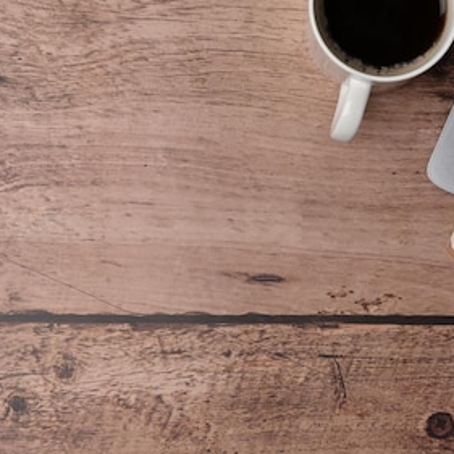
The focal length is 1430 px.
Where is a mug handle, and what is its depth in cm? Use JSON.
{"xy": [349, 109], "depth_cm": 78.3}
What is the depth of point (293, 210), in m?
0.841
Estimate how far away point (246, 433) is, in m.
0.845
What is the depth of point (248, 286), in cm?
84.3
